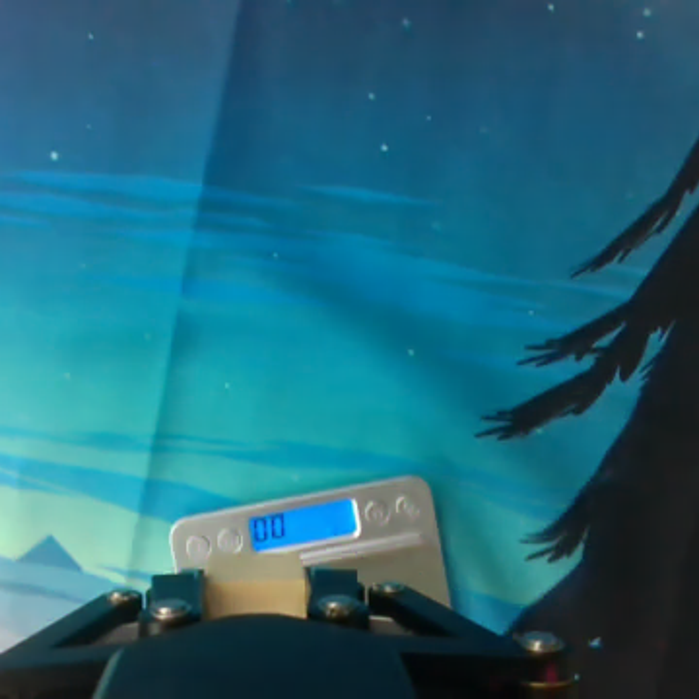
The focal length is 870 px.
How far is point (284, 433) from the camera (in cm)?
35.1
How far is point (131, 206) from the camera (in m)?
0.34
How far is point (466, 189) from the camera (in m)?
0.35
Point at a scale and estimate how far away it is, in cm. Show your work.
Pixel: (362, 527)
Edge pixels: (215, 512), (440, 542)
Span in the image = √((440 − 215)² + (542 − 512)²) = 227 px
Actual span ≈ 9.0 cm
Depth = focal length × actual span / span in the image = 870 × 9.0 / 227 = 34.5 cm
